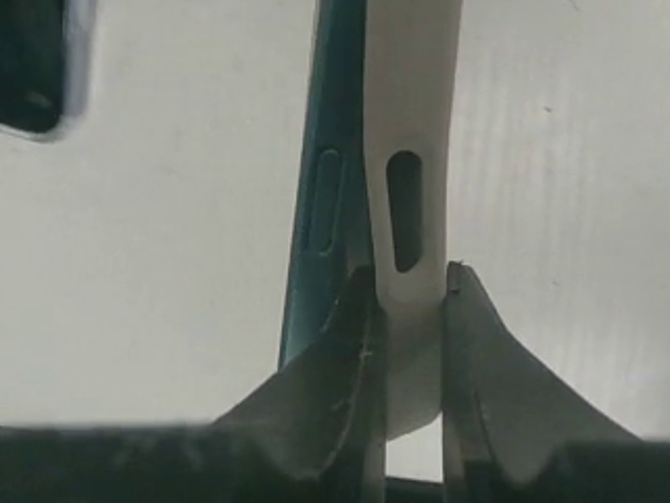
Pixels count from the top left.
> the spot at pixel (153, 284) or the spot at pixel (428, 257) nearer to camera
spot at pixel (428, 257)
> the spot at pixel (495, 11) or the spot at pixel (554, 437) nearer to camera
spot at pixel (554, 437)
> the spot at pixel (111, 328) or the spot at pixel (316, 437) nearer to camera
spot at pixel (316, 437)
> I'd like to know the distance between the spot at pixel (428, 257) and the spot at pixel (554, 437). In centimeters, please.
5.0
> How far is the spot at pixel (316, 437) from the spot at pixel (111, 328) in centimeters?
27.5
